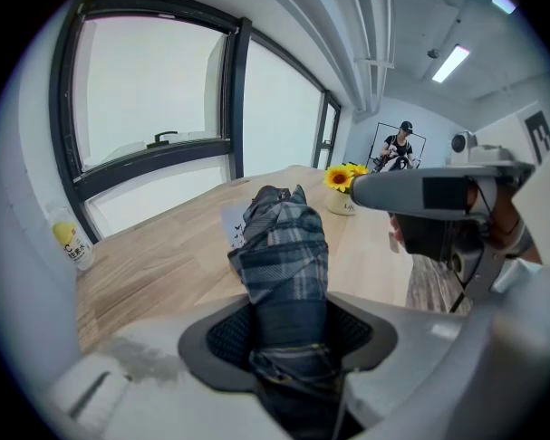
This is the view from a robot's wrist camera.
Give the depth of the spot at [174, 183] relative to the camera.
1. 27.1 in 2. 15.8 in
1
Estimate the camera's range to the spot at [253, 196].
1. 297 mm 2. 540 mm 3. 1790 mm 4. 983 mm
2
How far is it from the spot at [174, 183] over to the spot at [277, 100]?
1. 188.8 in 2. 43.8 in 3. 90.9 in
2
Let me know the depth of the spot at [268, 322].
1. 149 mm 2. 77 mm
2
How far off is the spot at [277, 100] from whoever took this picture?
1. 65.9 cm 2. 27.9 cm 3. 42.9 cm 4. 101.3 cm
4
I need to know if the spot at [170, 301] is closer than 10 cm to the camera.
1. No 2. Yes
1
